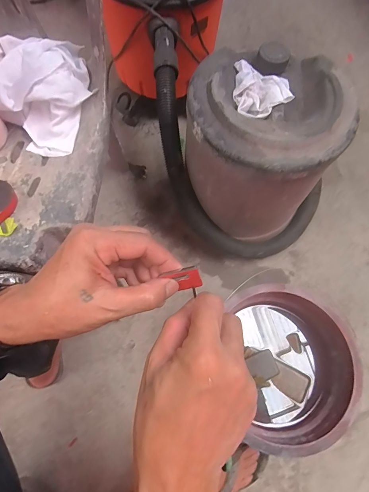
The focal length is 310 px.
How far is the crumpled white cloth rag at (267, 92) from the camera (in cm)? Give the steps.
Opposite edges: (232, 96), (294, 96)
True span ≈ 10.9 cm
Span in pixels = 294 - 232 = 62 px
Distance = focal length * true span / span in pixels = 310 * 10.9 / 62 = 54.5 cm
